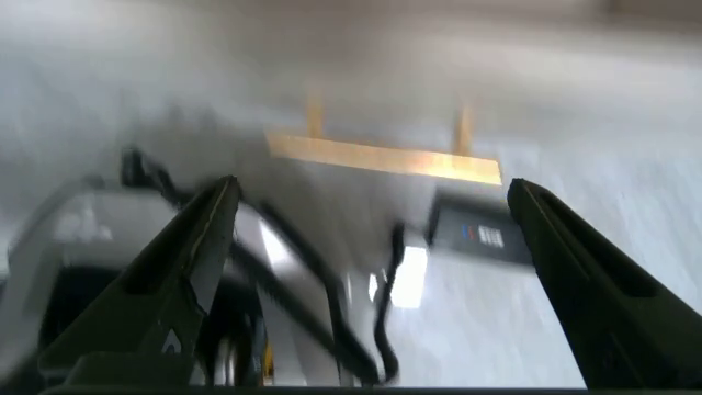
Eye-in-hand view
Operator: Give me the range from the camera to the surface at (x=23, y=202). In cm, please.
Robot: Depth: 71.7cm.
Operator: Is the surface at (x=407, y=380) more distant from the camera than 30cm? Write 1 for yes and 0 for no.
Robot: 1
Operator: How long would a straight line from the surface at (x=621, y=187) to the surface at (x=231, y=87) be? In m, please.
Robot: Approximately 0.724m.
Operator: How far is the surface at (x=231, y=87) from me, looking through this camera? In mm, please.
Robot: About 644mm.
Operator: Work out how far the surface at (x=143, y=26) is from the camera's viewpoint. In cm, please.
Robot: Roughly 63.3cm.
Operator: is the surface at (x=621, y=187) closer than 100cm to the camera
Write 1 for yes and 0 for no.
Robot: 1
